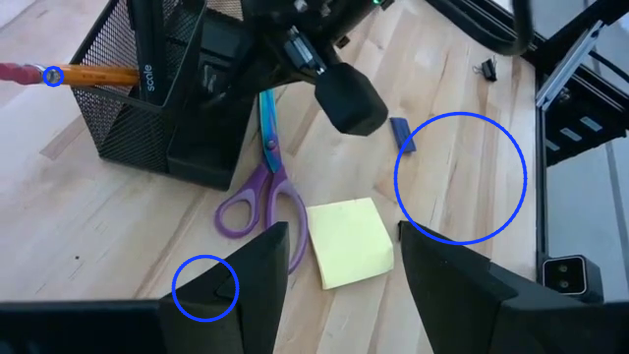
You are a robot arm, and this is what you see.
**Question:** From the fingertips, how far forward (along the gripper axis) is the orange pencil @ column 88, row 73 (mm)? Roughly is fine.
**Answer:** 100 mm

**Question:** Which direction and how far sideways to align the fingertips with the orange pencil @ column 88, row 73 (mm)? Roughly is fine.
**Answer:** Left 146 mm

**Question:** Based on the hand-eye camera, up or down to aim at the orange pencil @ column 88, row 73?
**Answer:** Up

